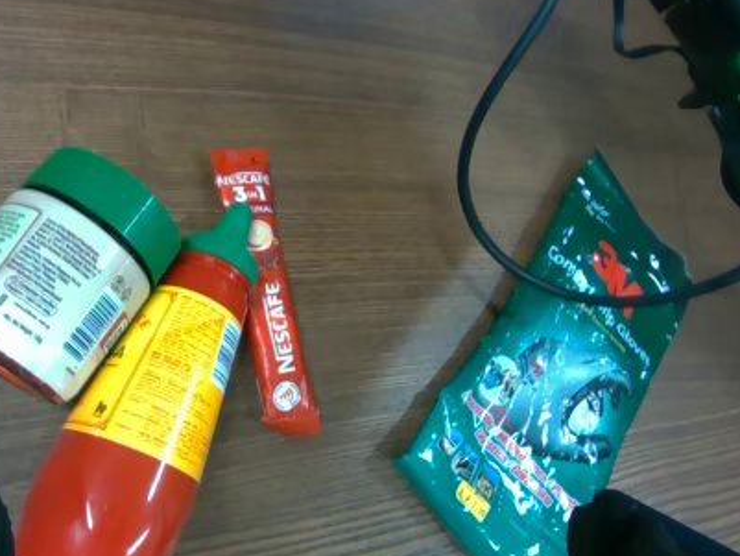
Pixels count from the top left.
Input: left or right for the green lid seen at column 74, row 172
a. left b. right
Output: a. left
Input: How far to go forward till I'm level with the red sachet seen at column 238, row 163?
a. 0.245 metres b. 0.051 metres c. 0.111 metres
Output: a. 0.245 metres
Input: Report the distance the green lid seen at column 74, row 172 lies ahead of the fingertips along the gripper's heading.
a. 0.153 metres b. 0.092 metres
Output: a. 0.153 metres
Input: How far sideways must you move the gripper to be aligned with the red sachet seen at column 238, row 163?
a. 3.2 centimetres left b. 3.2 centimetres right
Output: a. 3.2 centimetres left
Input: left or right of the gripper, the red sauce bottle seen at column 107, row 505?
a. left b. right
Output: a. left
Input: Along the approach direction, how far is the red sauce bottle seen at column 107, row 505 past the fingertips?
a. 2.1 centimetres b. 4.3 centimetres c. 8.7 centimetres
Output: c. 8.7 centimetres
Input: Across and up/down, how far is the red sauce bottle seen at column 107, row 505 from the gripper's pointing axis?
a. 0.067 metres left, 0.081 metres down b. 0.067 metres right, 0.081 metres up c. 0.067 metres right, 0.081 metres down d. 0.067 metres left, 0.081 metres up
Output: a. 0.067 metres left, 0.081 metres down
